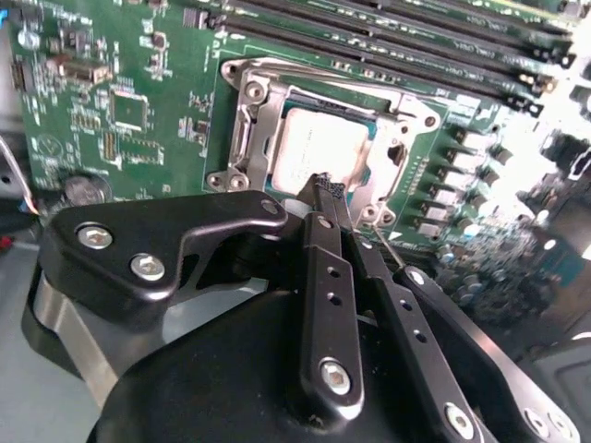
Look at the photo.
closest to cam between point column 461, row 261 and the silver cpu cover near column 408, row 119?
The silver cpu cover near column 408, row 119
closer one? point column 174, row 26 / point column 492, row 302
Point column 174, row 26
0.15 m — is point column 241, row 223 closer than that to the camera? Answer yes or no.
Yes
distance point column 241, row 223 and the silver cpu cover near column 408, row 119
(in metres)
Approx. 0.11 m
Tell me the depth offset from point column 290, row 325 to point column 545, row 48. (in metres)
Approx. 0.07 m
Camera-to-point column 22, row 79 range? (in metres)
Approx. 0.16 m
Tell me the distance between point column 545, row 48 and point column 22, row 79. (in metres)
Approx. 0.23 m
